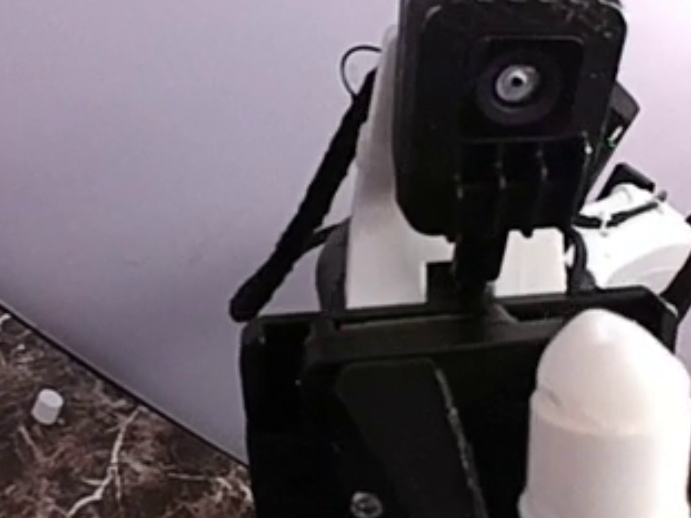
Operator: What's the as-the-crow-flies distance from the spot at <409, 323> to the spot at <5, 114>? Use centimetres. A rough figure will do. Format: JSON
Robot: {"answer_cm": 76}
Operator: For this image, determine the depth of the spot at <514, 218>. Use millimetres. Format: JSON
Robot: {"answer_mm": 140}
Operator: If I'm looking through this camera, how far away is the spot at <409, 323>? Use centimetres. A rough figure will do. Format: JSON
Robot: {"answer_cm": 16}
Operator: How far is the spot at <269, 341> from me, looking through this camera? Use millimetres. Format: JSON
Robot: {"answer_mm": 163}
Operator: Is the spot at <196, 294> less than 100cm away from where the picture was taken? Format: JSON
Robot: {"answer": true}
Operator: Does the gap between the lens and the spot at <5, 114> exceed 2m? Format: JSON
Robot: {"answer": false}
